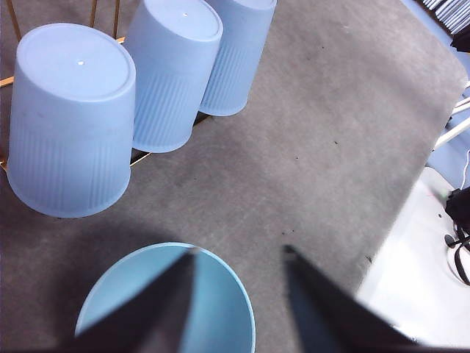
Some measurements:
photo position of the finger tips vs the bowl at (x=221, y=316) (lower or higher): Higher.
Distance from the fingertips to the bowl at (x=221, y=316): 15.9 centimeters.
